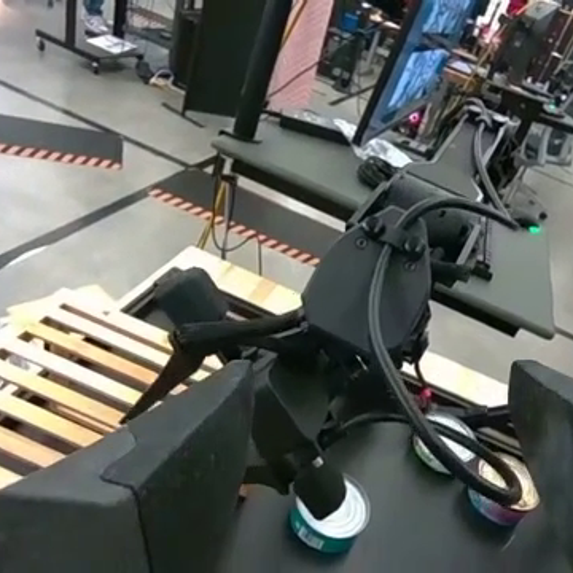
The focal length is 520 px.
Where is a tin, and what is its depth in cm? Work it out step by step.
Location: (330, 534)
Opposite edges: (298, 535), (367, 503)
Span in pixels = √((367 - 298)² + (535 - 503)²) = 76 px
Physical span ≈ 8.6 cm
Distance = focal length × physical span / span in pixels = 520 × 8.6 / 76 = 58.8 cm
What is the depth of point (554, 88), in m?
4.023
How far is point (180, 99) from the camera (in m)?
3.958
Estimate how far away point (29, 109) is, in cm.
306.9
